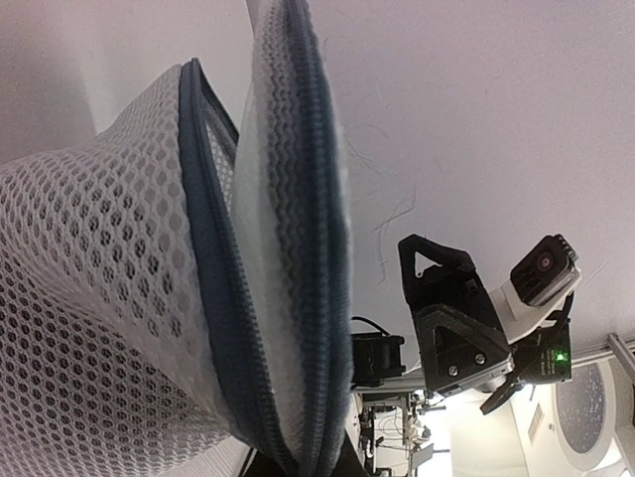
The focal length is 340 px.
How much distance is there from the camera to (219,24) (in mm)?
392

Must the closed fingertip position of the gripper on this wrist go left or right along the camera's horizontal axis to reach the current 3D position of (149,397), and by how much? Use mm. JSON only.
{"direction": "left", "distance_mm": 56}

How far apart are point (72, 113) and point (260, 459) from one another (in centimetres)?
22.9

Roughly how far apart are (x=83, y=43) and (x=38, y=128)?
81 mm

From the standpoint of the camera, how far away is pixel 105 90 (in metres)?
0.208

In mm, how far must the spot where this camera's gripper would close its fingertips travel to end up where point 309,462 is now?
33

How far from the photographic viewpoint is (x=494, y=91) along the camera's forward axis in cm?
50.8

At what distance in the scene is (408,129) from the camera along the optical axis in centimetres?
56.5

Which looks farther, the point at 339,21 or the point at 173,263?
the point at 339,21

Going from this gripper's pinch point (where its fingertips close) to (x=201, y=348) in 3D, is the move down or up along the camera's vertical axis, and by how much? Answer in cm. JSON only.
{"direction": "up", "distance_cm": 2.4}

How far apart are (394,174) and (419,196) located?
0.062m

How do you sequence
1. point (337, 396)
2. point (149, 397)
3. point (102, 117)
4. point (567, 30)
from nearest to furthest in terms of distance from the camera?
point (337, 396) < point (149, 397) < point (102, 117) < point (567, 30)

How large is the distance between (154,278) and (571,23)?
29.36 inches

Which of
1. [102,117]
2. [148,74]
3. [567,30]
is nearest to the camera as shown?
[102,117]

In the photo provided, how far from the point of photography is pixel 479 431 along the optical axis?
12.854ft

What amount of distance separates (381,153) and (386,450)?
3.421 meters

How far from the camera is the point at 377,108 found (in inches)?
22.14

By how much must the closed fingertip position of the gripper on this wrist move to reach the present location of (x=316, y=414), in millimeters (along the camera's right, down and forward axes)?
(2, -15, -30)

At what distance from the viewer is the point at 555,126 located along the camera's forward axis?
49.8cm

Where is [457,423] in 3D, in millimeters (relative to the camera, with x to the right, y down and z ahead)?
(2158, 2769, 4086)

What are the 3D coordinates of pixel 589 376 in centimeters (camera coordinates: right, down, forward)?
(268.5, 136.6, 227.1)

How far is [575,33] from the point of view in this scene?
42.0 cm

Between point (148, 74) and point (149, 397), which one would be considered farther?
point (148, 74)

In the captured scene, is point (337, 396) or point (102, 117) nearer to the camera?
point (337, 396)

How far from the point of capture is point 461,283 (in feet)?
0.885

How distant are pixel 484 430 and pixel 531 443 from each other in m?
0.756

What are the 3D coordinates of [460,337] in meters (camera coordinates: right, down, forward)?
(0.100, 0.069, 0.203)
